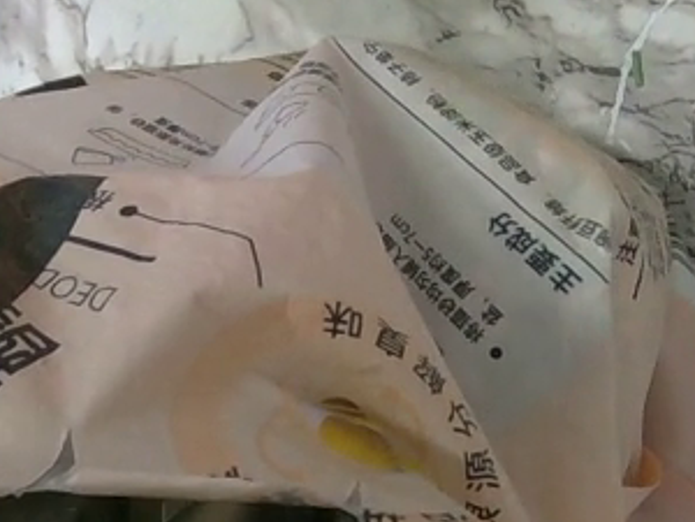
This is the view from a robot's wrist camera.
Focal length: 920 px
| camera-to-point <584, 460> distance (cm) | 15.3 |
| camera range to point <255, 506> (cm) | 9.0 |
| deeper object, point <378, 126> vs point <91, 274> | point <378, 126> |
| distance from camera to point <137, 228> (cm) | 11.3 |
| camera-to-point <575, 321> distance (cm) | 15.5 |
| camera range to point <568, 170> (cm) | 16.6 |
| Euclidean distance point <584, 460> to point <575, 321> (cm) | 2.3 |
